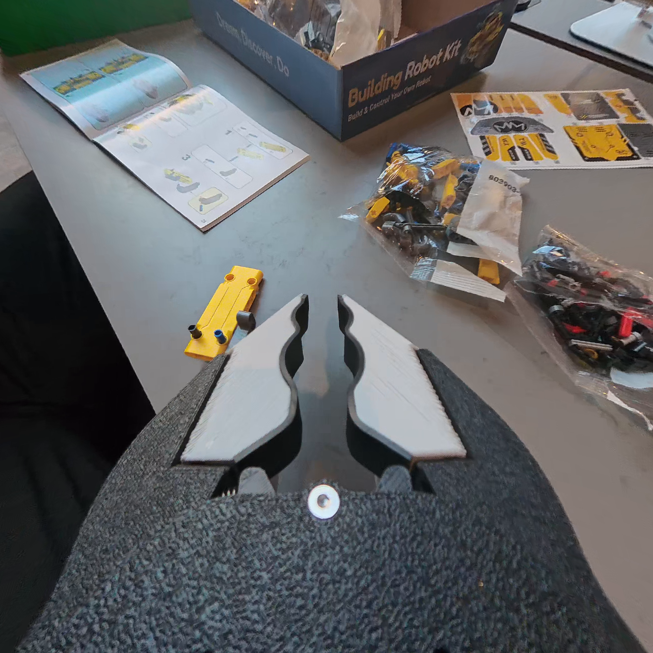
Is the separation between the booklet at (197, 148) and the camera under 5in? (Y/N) N.
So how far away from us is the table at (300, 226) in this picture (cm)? 22.4cm.
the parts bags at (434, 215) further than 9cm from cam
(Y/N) Y.
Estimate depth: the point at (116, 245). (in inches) 8.6in.
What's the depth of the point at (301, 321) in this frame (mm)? 119mm.
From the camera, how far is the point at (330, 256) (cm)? 21.0cm.
